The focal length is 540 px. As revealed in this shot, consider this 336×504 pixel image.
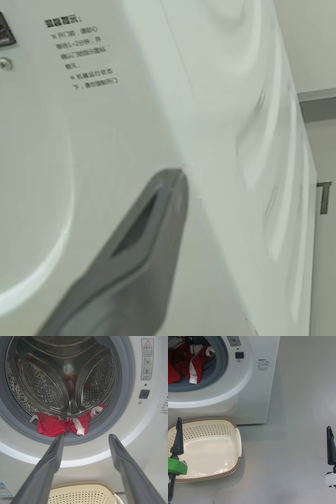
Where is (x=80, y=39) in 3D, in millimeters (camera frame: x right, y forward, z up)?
(-47, 310, 71)

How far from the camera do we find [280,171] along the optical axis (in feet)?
1.888

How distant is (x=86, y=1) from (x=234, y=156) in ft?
0.592

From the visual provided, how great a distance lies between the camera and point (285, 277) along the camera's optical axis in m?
0.528

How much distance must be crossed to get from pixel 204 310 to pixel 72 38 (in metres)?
0.224

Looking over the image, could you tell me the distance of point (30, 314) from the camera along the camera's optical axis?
1.497 feet

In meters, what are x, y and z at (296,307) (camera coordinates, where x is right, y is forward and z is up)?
(0.136, 0.557, -0.151)

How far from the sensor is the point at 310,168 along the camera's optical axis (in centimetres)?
80.7

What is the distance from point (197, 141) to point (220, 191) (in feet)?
0.154

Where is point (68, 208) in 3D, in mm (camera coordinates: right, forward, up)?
(-67, 386, -28)

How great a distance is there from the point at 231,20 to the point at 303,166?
11.85 inches

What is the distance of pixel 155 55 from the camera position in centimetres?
32.1

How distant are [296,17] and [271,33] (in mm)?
256

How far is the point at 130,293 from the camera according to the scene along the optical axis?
0.270ft

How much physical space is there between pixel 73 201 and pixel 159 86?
0.108 metres

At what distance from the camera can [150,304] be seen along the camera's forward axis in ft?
0.283

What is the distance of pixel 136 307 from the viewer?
0.273 ft

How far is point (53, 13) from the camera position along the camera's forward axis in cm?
30.6
